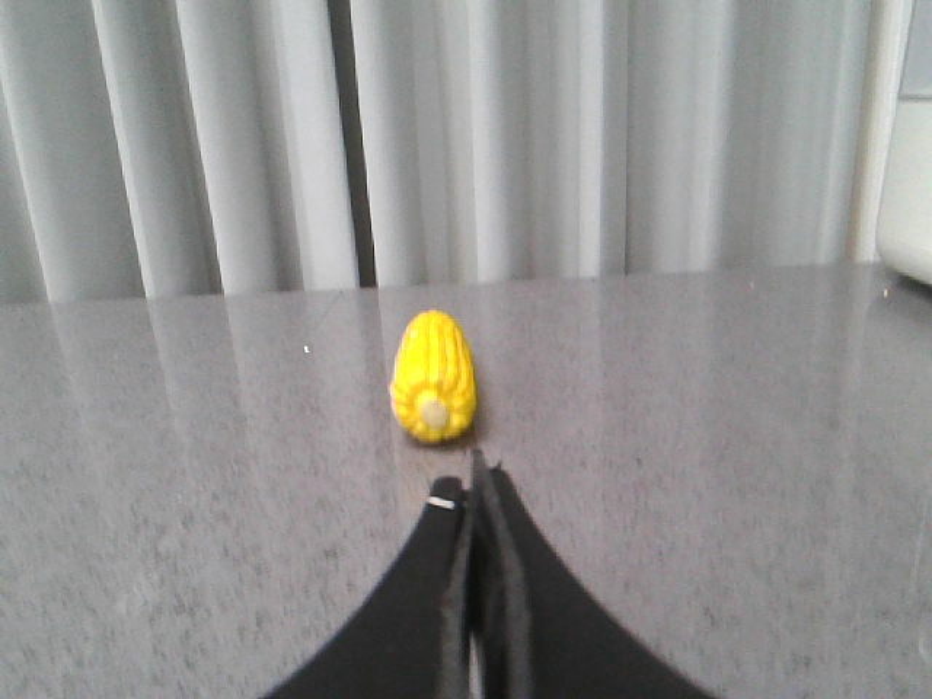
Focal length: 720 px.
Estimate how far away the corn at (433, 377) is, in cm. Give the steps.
Actual size ~ 4.9 cm
Edges: (392, 377), (475, 377)
Apparent size = 475 - 392 = 83 px
Distance = focal length * actual size / apparent size = 720 * 4.9 / 83 = 42.5 cm
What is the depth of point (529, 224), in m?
0.781
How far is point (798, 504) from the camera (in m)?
0.336
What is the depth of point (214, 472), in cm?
39.9
